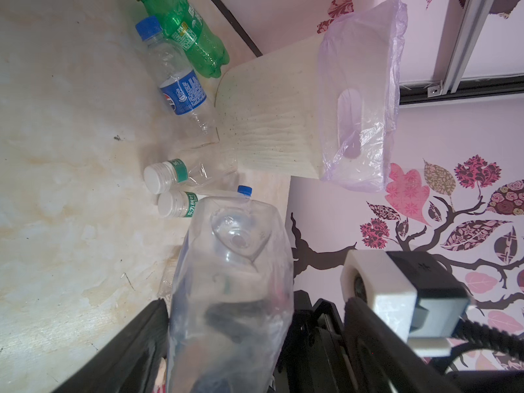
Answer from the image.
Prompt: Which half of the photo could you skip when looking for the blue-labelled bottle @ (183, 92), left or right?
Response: right

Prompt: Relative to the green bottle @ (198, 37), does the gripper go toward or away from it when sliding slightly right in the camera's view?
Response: away from

